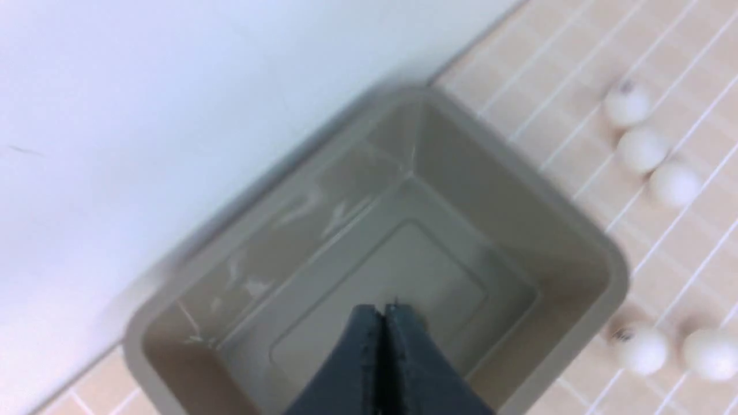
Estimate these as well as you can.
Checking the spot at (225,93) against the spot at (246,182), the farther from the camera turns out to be the spot at (246,182).
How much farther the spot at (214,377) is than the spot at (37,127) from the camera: 18 cm.
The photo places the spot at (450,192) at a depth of 49 cm.
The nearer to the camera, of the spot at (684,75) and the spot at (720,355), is the spot at (720,355).
